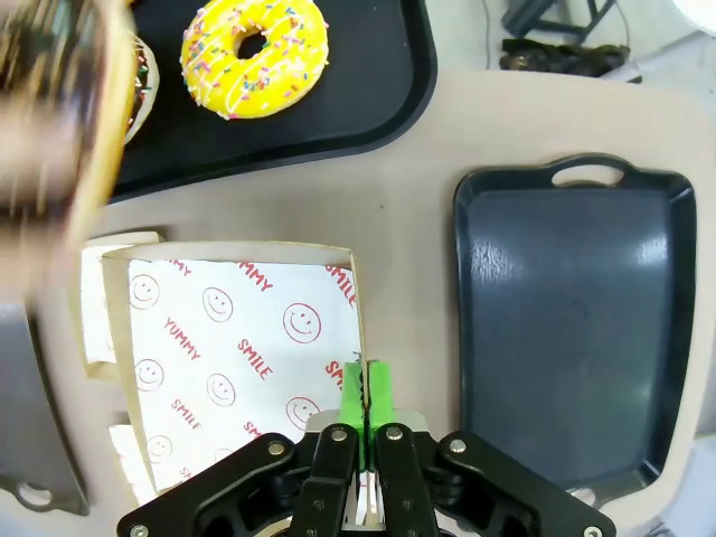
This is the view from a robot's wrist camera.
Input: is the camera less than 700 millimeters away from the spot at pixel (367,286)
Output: Yes.
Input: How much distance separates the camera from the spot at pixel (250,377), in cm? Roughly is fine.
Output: Looks like 17 centimeters.
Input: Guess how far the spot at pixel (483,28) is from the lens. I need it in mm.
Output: Estimated at 1064 millimeters.
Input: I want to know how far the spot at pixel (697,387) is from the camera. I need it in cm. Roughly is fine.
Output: The spot at pixel (697,387) sits about 39 centimeters away.
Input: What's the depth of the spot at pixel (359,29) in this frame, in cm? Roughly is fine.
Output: Roughly 33 centimeters from the viewpoint.
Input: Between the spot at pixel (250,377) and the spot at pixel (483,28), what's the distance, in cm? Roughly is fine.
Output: It's about 129 centimeters.
